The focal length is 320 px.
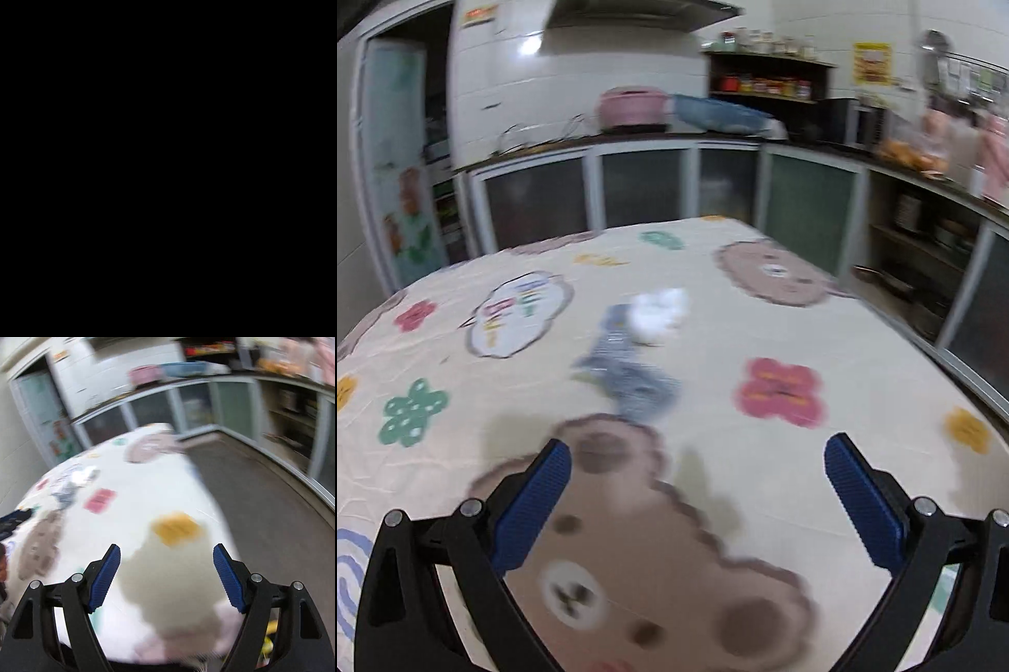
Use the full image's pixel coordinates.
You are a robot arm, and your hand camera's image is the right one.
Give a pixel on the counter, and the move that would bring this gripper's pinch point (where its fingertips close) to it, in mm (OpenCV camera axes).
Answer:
[874, 162], offset (726, -710, 756)

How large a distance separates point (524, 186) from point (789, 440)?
4.198 feet

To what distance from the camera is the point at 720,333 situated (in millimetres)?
333

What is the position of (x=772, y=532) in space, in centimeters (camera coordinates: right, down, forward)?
(6.0, 12.1, 16.2)

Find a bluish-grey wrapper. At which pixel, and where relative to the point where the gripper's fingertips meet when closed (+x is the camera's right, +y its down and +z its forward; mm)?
(630, 380), offset (-42, -8, 113)

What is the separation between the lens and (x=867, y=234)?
1140mm

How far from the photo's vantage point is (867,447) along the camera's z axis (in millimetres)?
207

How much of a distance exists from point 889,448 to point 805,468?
82 millimetres

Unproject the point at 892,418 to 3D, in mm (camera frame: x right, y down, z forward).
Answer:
(195, 72, 228)

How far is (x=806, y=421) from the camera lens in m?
0.234

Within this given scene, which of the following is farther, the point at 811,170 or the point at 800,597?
the point at 811,170

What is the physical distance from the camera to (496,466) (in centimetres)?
19.9

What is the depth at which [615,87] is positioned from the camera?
1.363 meters

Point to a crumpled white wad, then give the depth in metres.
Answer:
(659,313), 0.292 metres

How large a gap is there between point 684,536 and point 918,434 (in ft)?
0.717

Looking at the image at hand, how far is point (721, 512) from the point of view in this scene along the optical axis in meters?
0.178

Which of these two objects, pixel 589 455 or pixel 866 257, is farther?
pixel 866 257

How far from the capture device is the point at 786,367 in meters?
0.287

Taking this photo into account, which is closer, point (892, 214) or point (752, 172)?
point (892, 214)

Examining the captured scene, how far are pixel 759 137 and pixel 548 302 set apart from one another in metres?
1.519
